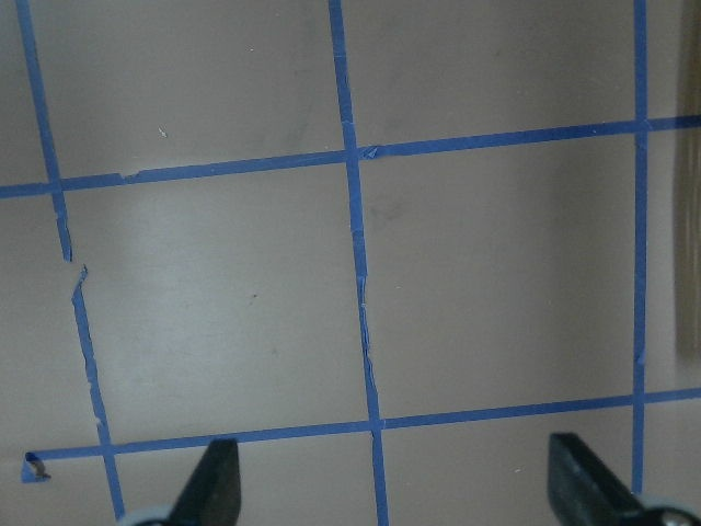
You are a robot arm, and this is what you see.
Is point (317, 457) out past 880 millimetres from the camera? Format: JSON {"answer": false}
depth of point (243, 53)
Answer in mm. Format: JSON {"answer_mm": 400}
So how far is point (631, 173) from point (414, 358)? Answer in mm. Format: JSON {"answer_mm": 241}
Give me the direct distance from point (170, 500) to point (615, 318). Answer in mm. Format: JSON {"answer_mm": 439}
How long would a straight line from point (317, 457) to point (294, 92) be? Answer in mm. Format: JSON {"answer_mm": 322}
